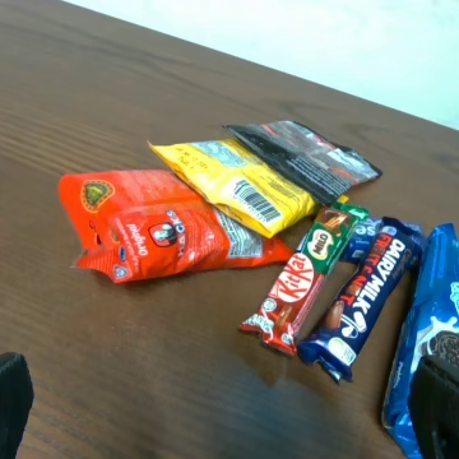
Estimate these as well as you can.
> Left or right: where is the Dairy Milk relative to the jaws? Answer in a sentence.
From the hand's current position, the Dairy Milk is to the right.
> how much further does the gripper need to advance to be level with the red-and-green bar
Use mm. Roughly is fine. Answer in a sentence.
The red-and-green bar lies ahead of the gripper tips, along the gripper axis, by 164mm.
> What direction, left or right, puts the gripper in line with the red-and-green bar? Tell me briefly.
The red-and-green bar lies to the gripper's right.
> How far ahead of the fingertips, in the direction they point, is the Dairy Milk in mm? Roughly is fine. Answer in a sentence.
Along the gripper's pointing direction, the Dairy Milk lies ahead of the fingertips by 155mm.
